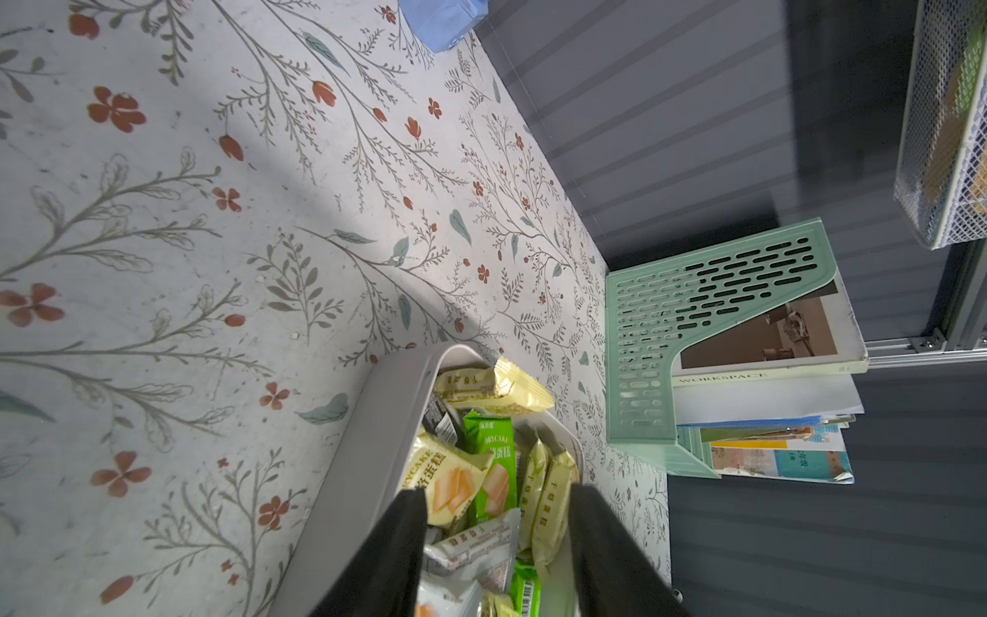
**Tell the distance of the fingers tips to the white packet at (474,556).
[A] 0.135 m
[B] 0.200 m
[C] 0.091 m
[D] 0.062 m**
A

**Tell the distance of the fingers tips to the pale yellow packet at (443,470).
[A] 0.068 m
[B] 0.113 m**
B

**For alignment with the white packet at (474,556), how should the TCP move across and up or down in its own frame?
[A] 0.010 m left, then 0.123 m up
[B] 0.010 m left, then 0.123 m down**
B

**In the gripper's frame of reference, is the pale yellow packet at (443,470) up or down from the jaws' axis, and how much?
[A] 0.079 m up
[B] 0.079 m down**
B

